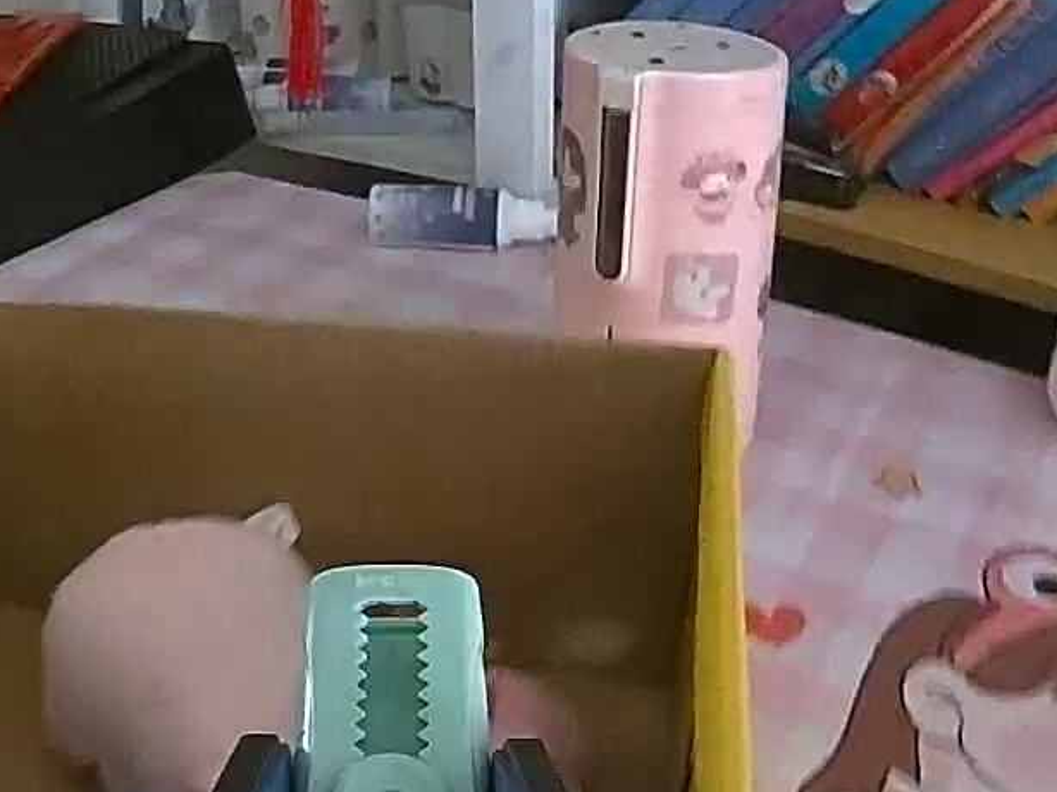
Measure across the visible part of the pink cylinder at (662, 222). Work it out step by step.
Actual size ≈ 7.7 cm
Endpoints: (561, 214), (774, 232)
Apparent size = sqrt((774 - 561)^2 + (232 - 214)^2) = 214 px
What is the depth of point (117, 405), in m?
0.378
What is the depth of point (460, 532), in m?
0.375
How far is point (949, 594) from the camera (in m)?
0.424
